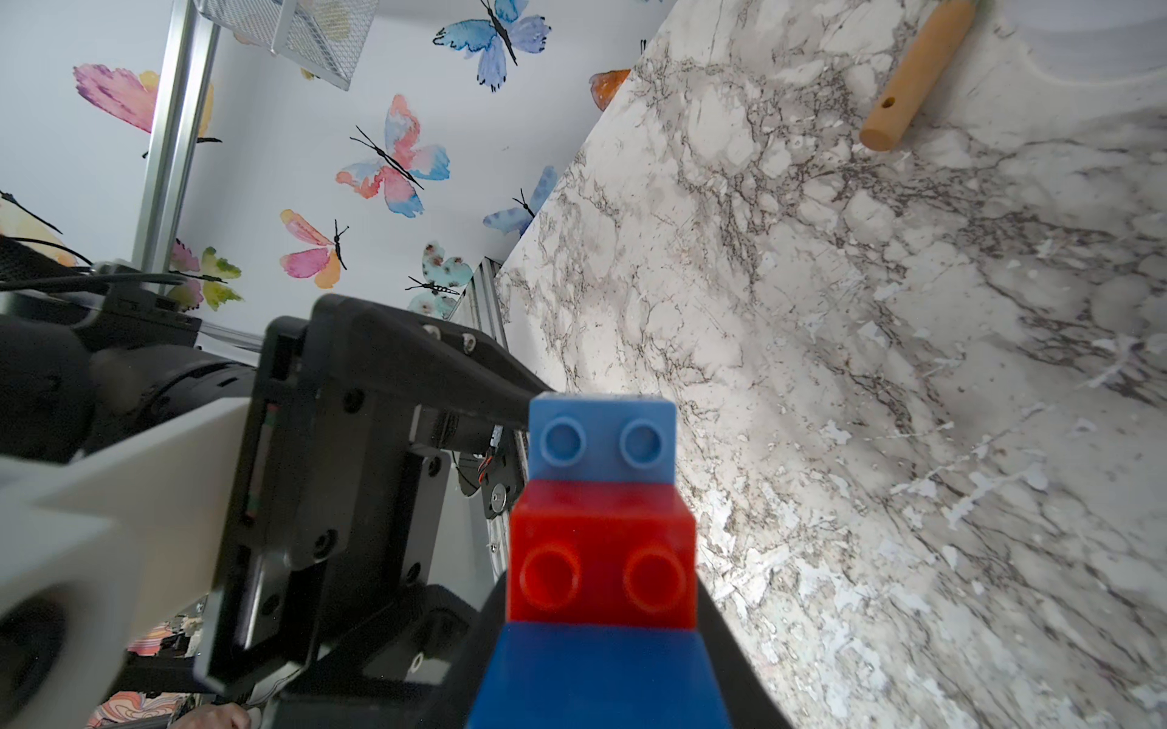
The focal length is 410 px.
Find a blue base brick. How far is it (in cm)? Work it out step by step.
Location: (597, 436)
Opposite edges: (530, 436), (675, 440)
Apparent span = √((675 − 530)² + (440 − 436)²) = 145 px
Actual span ≈ 2.9 cm
Distance from the camera = focal length × actual span / apparent span = 410 × 2.9 / 145 = 8.2 cm
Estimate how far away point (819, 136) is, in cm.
30.0
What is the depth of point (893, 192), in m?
0.253
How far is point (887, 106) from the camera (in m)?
0.246
